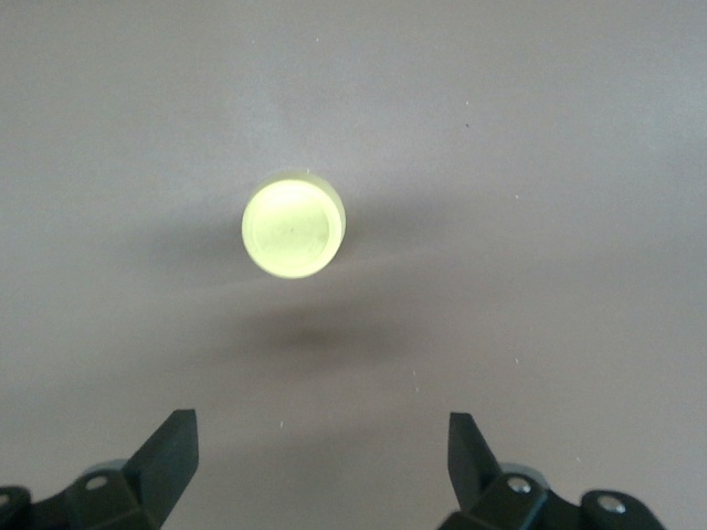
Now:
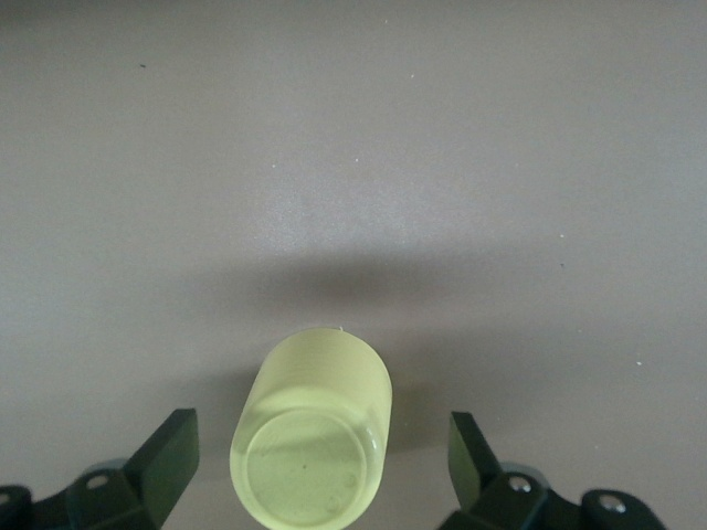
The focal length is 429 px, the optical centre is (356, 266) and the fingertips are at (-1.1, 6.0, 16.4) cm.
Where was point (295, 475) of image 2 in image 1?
[286, 236]
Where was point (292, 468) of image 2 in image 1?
[284, 230]
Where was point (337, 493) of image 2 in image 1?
[314, 245]
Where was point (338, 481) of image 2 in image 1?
[314, 238]
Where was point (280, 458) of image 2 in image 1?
[275, 224]
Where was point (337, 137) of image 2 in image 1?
[302, 19]
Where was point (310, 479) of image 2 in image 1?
[297, 238]
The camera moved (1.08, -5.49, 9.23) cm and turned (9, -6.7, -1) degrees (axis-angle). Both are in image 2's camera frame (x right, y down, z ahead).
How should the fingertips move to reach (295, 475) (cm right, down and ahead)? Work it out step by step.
Match in image 1: (286, 236)
Lens distortion: small
With the camera's turn undone = (286, 236) rotated by (-9, 6.7, 1) degrees = (337, 303)
Parallax in y = 303 - 475 = -172 px
Pixels from centre = 303 - 266 = 37 px
Depth = (focal length * move down - pixels from centre * move ahead) / parallax = (429 * (-5.49) - 37 * 9.23) / (-172) = (-2355.21 - 341.51) / (-172) = -2696.72 / (-172) = 15.7 cm
Right of the camera = (x - centre x) * depth / focal length = (295 - 356) * 15.7 / 429 = -2.2 cm
Down from the camera = (y - centre y) * depth / focal length = (475 - 266) * 15.7 / 429 = 7.6 cm
From the fingertips = (right, down, depth) - fingertips = (-2.2, 7.6, 15.7) - (-1.1, 6.0, 16.4) = (-1.1, 1.6, -0.7) cm
Between the fingers? maybe
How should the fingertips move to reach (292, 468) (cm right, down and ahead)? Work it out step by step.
Match in image 1: (284, 230)
Lens distortion: small
With the camera's turn undone = (284, 230) rotated by (-9, 6.7, 1) degrees = (335, 297)
Parallax in y = 297 - 468 = -171 px
Pixels from centre = 297 - 266 = 31 px
Depth = (focal length * move down - pixels from centre * move ahead) / parallax = (429 * (-5.49) - 31 * 9.23) / (-171) = (-2355.21 - 286.13) / (-171) = -2641.34 / (-171) = 15.4 cm
Right of the camera = (x - centre x) * depth / focal length = (292 - 356) * 15.4 / 429 = -2.3 cm
Down from the camera = (y - centre y) * depth / focal length = (468 - 266) * 15.4 / 429 = 7.3 cm
From the fingertips = (right, down, depth) - fingertips = (-2.3, 7.3, 15.4) - (-1.1, 6.0, 16.4) = (-1.2, 1.3, -1.0) cm
Between the fingers? maybe
